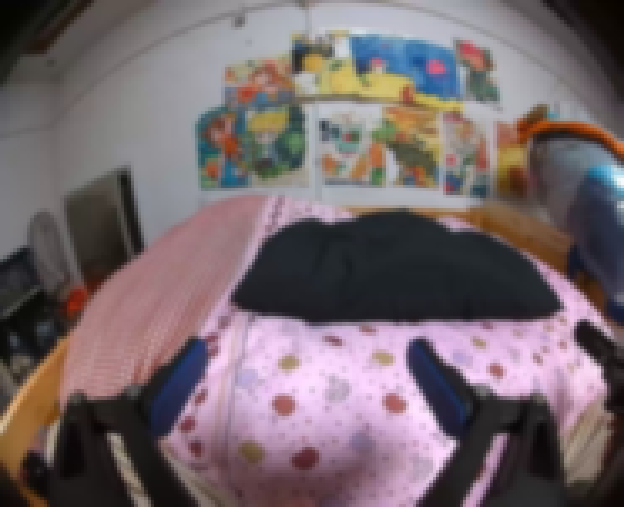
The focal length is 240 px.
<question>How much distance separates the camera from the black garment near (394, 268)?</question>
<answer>I'd estimate 10.7 inches.</answer>
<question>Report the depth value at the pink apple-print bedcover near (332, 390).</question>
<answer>Somewhere near 7.0 inches.</answer>
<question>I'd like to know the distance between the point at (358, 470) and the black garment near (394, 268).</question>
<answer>About 8.5 inches.</answer>
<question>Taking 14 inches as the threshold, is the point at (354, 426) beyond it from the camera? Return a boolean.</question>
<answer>False</answer>
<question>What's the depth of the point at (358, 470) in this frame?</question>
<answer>Approximately 4.9 inches.</answer>
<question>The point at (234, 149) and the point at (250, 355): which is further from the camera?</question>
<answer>My answer is the point at (234, 149).</answer>
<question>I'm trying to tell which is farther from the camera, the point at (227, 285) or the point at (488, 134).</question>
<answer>The point at (488, 134) sits farther back.</answer>
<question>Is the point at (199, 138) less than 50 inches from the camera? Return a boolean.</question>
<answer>True</answer>
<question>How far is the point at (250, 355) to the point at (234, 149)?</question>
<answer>About 37.0 inches.</answer>
